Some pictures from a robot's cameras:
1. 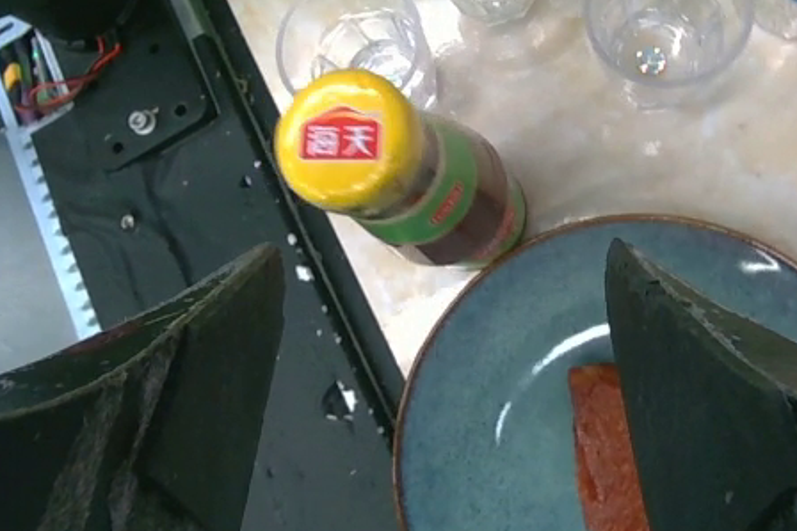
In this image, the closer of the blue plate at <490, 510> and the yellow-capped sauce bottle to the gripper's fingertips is the yellow-capped sauce bottle.
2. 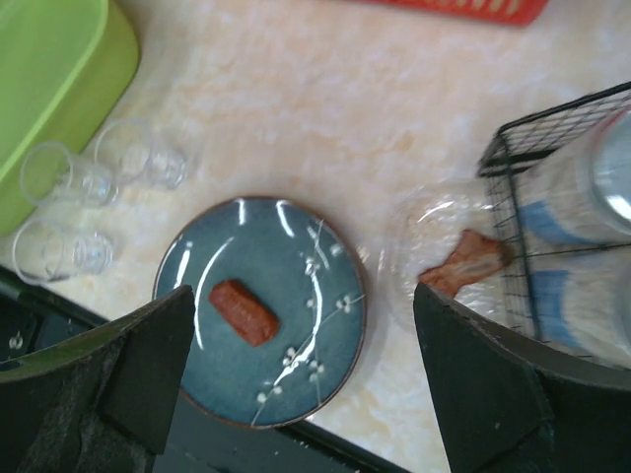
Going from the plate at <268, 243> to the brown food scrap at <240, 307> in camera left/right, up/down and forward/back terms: 2.5 centimetres to the left, 5.9 centimetres down and 1.5 centimetres back.
